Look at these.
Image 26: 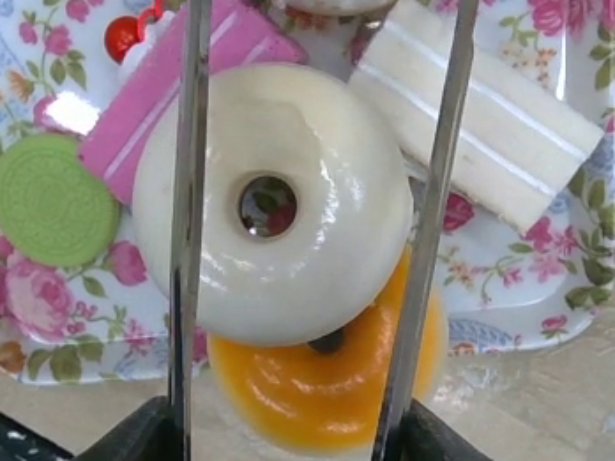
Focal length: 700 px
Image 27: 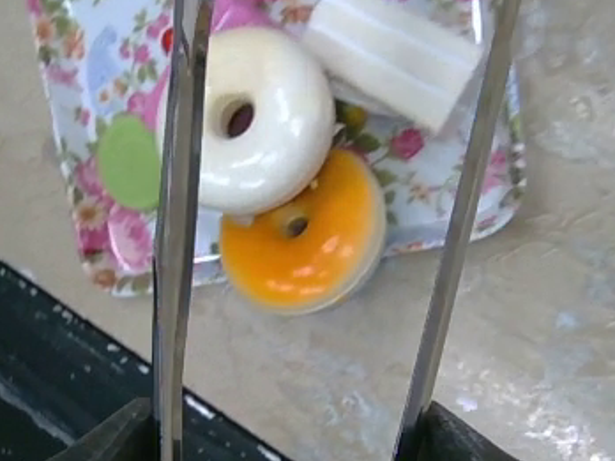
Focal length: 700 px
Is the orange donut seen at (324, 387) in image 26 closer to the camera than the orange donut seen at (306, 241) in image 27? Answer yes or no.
Yes
